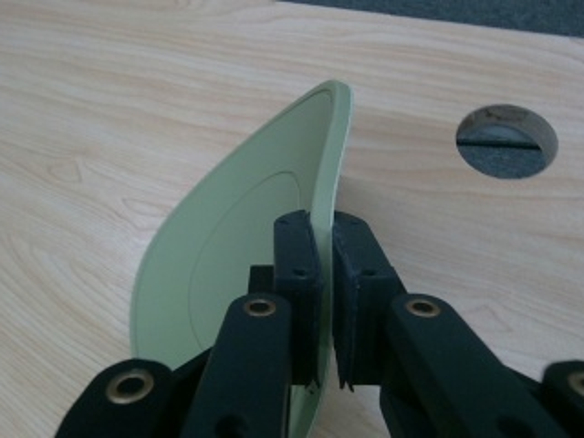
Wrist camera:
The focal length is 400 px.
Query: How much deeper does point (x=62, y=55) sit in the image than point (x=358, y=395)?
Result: About 14.4 cm.
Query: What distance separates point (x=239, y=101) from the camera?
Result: About 26.0 cm.
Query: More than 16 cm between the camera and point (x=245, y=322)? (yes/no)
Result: No.
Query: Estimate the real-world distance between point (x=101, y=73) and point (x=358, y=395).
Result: About 28.4 cm.
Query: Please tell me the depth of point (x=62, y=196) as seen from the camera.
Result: About 25.0 cm.
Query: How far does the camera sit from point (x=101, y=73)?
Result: About 29.7 cm.
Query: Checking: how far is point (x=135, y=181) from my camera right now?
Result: About 24.5 cm.
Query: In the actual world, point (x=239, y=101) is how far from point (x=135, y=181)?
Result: About 8.5 cm.
